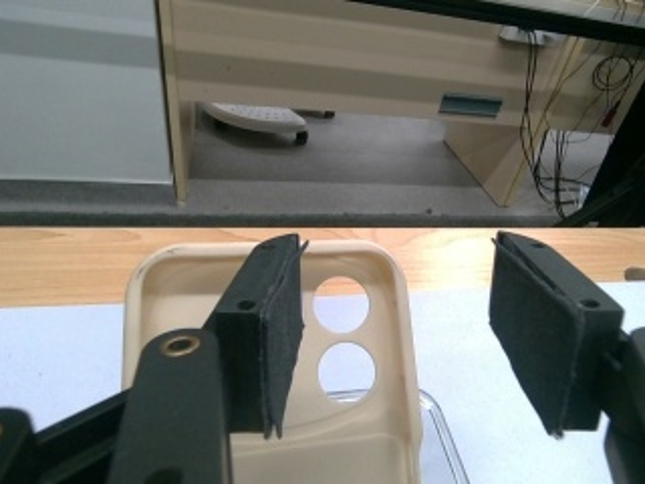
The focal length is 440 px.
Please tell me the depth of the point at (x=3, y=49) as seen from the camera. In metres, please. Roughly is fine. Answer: The point at (x=3, y=49) sits about 1.06 metres away.
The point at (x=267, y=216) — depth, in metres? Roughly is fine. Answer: The camera is 1.42 metres from the point at (x=267, y=216).
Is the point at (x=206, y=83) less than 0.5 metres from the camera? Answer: no
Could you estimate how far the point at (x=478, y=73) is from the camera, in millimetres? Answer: Close to 1312 millimetres.
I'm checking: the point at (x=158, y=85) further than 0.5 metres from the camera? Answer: yes
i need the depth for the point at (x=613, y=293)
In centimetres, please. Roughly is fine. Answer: Close to 31 centimetres.
